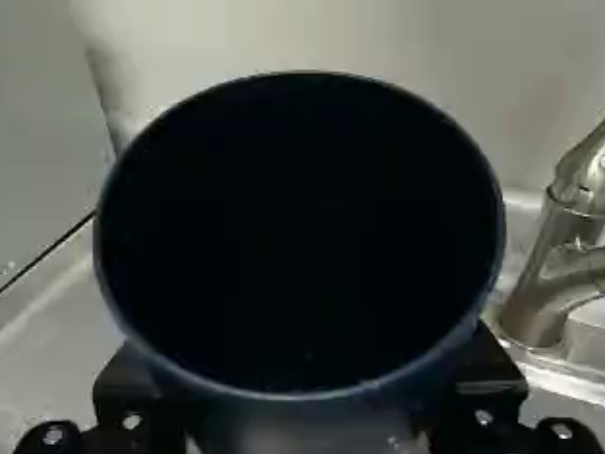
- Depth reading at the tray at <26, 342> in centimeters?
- 44 centimeters
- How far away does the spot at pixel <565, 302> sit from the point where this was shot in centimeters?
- 35 centimeters
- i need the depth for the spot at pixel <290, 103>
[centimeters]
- 12 centimeters
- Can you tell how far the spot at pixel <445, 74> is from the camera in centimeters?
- 43 centimeters
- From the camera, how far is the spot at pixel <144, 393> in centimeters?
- 12 centimeters
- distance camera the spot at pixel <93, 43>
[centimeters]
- 55 centimeters
